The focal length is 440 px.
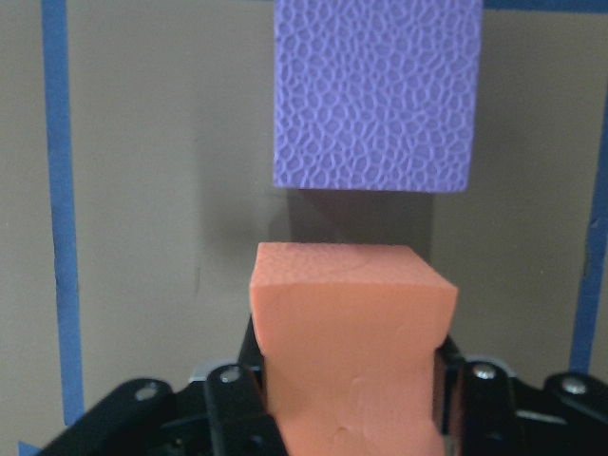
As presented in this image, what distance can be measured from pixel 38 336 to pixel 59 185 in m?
0.07

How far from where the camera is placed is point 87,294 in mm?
204

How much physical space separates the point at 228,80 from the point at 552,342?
0.19m

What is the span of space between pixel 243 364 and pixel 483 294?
133 millimetres

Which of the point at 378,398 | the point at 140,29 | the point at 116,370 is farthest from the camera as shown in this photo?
the point at 116,370

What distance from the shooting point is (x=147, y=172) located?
0.642ft

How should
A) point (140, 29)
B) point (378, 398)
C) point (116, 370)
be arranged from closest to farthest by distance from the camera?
point (378, 398) → point (140, 29) → point (116, 370)

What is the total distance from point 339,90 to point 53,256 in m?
0.15

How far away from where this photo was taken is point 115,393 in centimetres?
10.2

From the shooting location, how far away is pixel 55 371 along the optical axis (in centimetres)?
21.0

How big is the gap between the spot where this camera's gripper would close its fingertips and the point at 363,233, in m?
0.06

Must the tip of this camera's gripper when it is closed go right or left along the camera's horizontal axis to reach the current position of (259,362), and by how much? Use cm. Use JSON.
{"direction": "left", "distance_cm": 2.6}

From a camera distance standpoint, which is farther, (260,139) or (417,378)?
(260,139)

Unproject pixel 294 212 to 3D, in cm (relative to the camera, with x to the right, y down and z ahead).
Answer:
(-0.8, -0.6, 19.9)

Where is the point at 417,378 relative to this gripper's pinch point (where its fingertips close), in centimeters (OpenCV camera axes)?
(2.0, 0.7, -2.7)

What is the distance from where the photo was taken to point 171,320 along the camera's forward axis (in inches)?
8.13

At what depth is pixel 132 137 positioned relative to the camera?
0.19 meters

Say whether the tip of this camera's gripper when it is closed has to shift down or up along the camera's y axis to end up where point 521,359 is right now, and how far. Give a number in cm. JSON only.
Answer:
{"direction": "down", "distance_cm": 2.5}

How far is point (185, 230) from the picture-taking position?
20.0 cm

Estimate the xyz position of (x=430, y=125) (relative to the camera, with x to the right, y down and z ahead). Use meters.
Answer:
(0.035, -0.029, 0.130)

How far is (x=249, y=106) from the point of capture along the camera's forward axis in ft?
0.63

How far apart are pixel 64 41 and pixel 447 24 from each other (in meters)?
0.16

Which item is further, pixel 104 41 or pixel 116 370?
pixel 116 370

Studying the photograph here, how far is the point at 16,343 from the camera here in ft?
0.68

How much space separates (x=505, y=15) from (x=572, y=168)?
0.07 m

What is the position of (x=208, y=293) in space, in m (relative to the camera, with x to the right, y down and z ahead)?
(-0.048, 0.031, 0.205)
